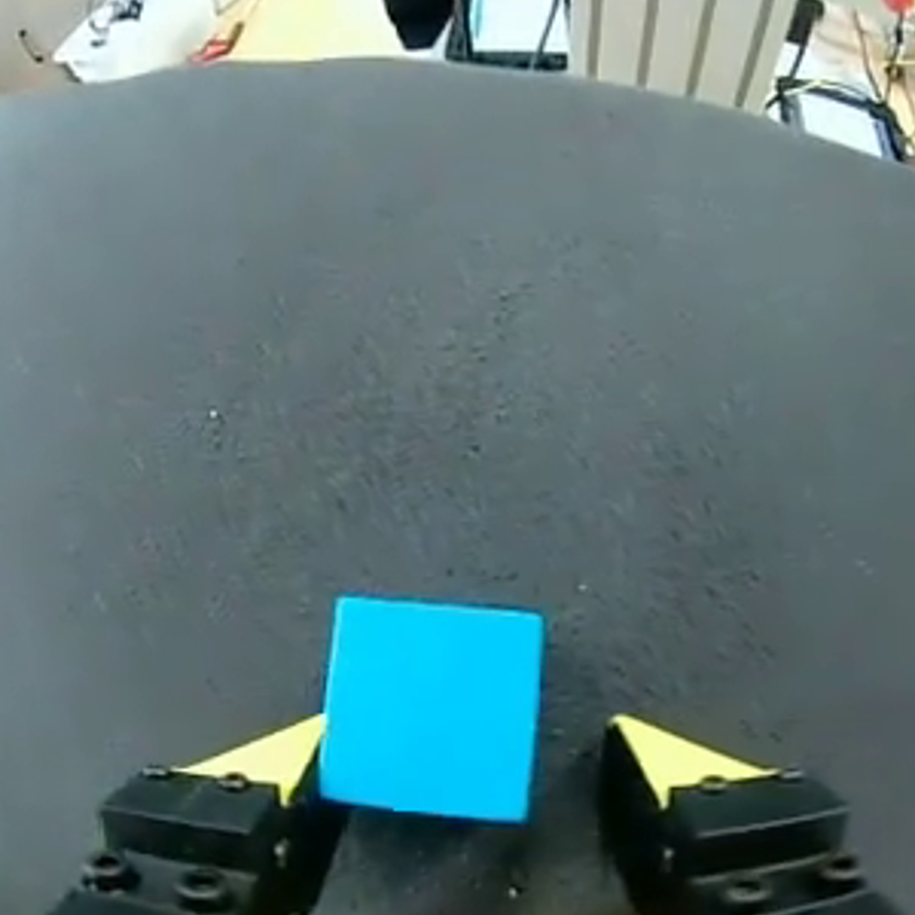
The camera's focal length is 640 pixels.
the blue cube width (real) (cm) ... 3.2
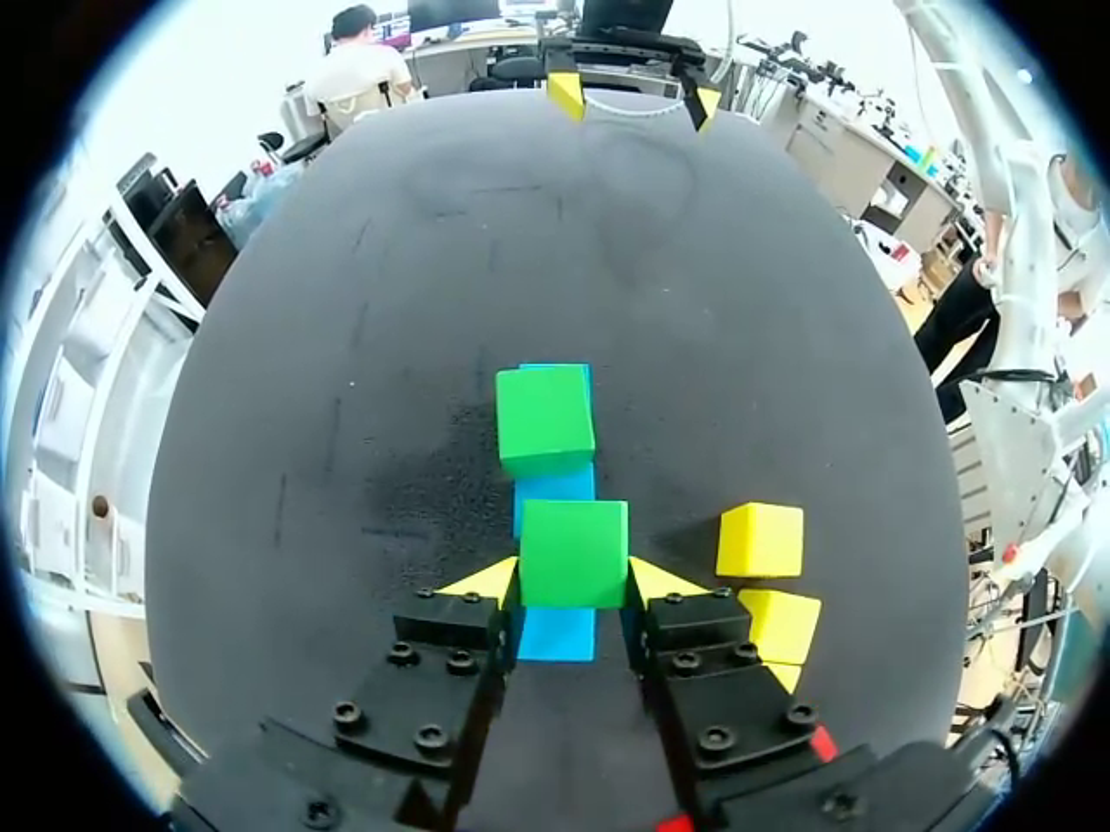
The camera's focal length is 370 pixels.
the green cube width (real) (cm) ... 3.1
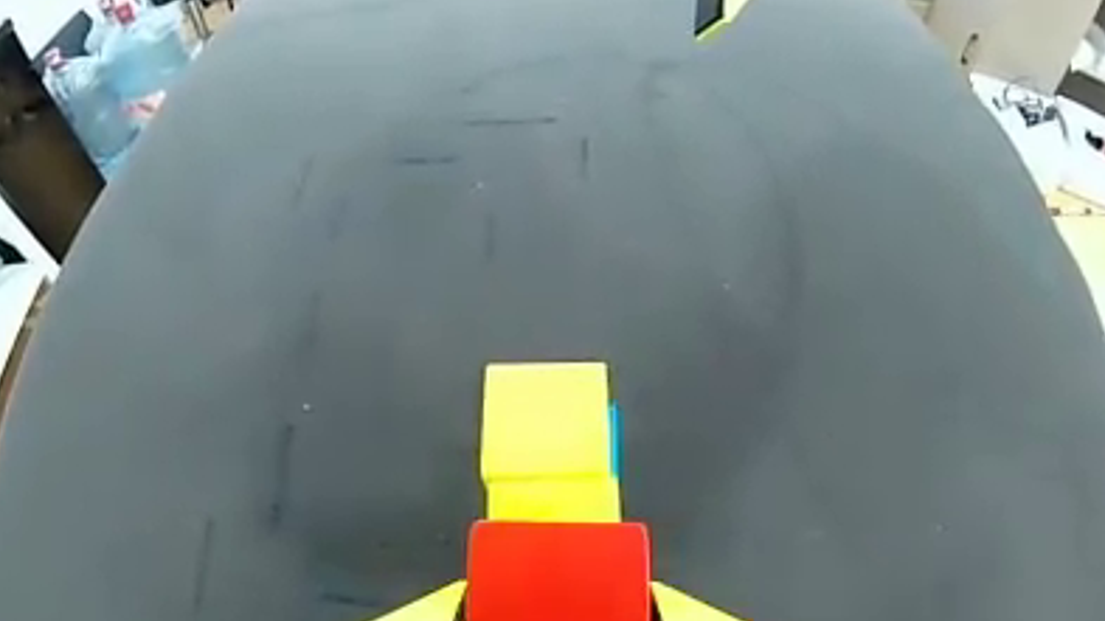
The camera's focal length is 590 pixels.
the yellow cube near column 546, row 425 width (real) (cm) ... 3.1
